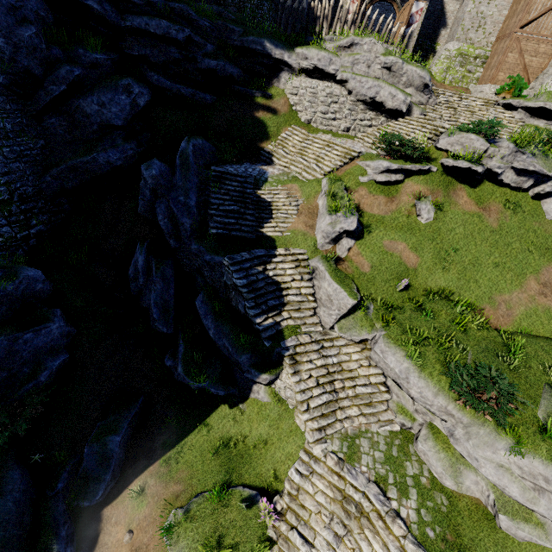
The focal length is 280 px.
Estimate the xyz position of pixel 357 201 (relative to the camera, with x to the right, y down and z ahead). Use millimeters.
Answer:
(4250, -3890, 14391)

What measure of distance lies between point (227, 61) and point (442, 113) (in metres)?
14.3

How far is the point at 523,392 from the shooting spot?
357 inches

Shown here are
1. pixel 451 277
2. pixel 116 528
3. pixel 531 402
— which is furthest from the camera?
pixel 451 277

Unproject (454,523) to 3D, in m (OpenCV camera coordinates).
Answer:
(5.39, 7.46, 8.30)

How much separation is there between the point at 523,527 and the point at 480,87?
85.9 feet

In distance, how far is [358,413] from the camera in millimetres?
10531

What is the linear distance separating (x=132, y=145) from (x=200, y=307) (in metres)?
9.26

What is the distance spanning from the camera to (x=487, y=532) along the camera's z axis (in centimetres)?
805

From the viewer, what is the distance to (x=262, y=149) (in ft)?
57.3

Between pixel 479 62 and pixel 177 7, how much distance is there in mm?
22544

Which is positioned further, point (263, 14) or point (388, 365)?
point (263, 14)

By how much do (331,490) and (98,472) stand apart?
8266mm

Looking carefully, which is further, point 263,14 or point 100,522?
point 263,14

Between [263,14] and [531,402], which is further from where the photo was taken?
[263,14]

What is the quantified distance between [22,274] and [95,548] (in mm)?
9871

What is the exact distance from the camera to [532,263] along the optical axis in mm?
13219

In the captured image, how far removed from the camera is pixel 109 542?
943cm

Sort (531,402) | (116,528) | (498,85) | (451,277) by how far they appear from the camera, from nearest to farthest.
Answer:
1. (531,402)
2. (116,528)
3. (451,277)
4. (498,85)

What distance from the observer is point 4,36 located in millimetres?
10422

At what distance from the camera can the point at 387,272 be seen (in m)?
13.0

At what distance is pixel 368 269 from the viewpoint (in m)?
13.0

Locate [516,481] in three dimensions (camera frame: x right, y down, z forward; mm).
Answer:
(6731, 5765, 7734)
